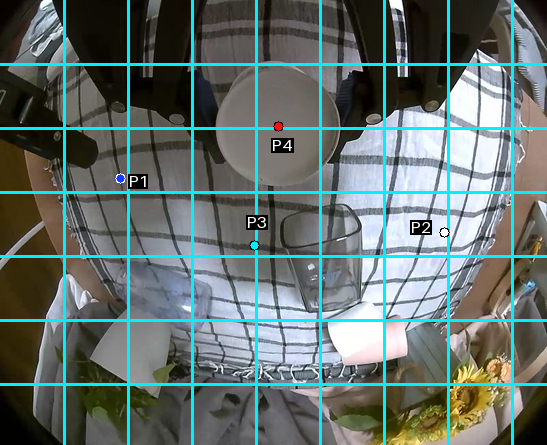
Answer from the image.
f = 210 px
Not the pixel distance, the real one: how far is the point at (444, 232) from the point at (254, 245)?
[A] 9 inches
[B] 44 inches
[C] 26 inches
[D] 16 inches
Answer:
A
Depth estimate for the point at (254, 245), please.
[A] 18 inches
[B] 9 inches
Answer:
B
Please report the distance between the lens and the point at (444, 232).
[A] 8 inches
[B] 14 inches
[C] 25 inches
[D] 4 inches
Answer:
A
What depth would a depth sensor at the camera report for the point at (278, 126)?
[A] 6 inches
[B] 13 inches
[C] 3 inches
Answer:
C
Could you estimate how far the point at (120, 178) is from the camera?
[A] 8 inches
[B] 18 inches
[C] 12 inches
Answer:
A
